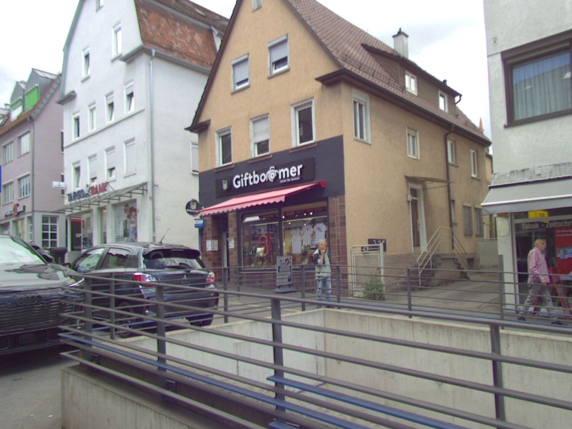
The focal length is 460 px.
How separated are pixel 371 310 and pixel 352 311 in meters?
0.63

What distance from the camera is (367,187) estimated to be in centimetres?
1506

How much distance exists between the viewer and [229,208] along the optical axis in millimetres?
14935

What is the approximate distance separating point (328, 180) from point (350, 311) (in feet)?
15.7

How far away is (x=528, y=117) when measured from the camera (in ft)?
36.8

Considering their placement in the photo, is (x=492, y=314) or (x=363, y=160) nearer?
(x=492, y=314)

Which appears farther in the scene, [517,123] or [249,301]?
[249,301]

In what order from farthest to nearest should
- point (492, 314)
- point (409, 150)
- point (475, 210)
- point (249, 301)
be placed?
point (475, 210) → point (409, 150) → point (249, 301) → point (492, 314)

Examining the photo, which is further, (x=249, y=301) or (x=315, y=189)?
(x=315, y=189)

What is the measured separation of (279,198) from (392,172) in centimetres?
503

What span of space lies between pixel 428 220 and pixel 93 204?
54.2 feet

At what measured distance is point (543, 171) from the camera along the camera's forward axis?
9721 millimetres

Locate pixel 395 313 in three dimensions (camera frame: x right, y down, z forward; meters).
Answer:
(2.61, 2.29, 10.88)

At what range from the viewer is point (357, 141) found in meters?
14.9

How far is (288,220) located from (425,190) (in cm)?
602

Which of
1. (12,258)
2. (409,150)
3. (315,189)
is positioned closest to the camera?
(12,258)

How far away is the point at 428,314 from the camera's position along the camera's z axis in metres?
10.7

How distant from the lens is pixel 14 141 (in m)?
34.6

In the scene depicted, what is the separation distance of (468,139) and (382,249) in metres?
9.77

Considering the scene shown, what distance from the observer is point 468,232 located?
69.2 feet

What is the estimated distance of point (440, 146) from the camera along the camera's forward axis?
64.5ft

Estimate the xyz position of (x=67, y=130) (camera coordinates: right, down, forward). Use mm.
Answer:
(-13070, -4929, 28000)

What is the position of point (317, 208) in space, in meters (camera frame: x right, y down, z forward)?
(1.14, -0.19, 16.54)
